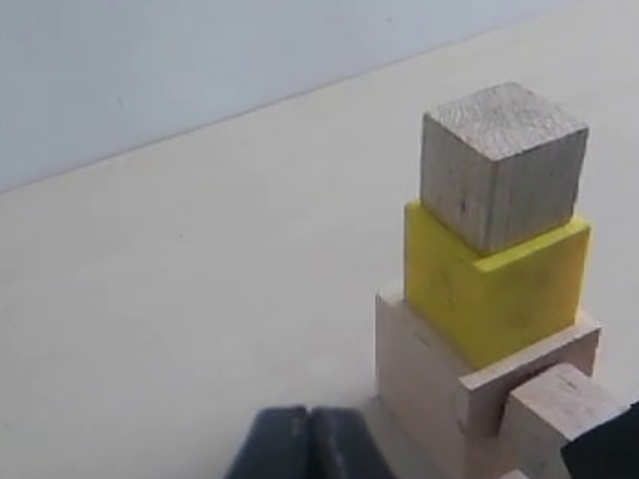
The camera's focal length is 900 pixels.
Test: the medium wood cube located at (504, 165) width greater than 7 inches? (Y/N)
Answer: N
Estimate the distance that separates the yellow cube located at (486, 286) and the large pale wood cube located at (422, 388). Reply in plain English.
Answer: About 3.2 inches apart.
